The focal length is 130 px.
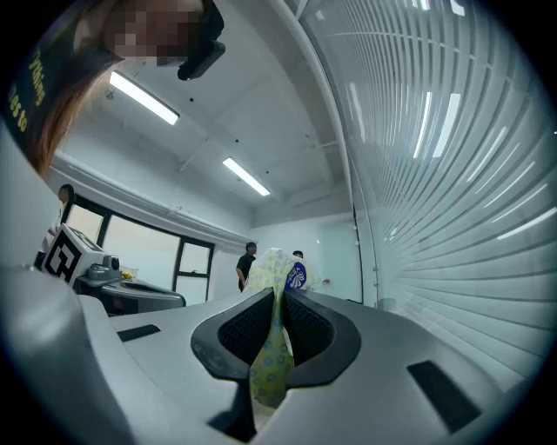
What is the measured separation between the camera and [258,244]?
3939mm

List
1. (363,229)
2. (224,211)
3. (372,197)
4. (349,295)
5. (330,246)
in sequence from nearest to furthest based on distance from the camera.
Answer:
(372,197) → (363,229) → (349,295) → (330,246) → (224,211)

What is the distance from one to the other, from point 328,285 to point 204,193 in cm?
365.4

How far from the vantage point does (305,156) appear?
2681 mm

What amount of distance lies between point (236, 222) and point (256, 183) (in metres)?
1.72

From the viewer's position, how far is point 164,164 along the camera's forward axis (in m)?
2.17

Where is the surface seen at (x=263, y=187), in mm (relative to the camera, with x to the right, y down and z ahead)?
(-353, -744, 2686)

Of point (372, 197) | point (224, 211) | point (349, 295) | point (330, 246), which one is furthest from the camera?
point (224, 211)

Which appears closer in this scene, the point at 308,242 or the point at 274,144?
the point at 274,144

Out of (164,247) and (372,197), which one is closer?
(372,197)

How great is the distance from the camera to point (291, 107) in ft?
5.45

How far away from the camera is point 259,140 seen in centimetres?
228.9

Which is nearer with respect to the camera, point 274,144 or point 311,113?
point 311,113

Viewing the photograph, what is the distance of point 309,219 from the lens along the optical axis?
3383 millimetres

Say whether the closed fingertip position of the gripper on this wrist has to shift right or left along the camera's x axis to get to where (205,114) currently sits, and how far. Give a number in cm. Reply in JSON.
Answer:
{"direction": "left", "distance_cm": 124.8}

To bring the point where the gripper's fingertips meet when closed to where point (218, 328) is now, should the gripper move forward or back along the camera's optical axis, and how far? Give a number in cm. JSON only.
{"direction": "back", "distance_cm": 4.8}

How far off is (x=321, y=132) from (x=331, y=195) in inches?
64.73

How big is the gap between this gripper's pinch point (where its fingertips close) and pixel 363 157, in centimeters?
96.6

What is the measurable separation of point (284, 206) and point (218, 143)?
8.055ft

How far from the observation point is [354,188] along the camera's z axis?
171.3 centimetres

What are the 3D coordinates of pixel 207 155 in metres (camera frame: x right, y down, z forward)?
(-1.578, -1.474, 2.464)

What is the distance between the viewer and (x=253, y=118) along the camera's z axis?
1.88 meters

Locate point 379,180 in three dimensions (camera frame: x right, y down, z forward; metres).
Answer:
(0.490, -0.210, 0.544)

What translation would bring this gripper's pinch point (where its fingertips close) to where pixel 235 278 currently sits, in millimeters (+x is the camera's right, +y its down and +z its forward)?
(-1341, 1638, 3572)

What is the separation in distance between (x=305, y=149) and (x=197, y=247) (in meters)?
3.44

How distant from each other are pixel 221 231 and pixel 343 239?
2.84 metres

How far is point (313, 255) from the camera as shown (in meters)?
2.98
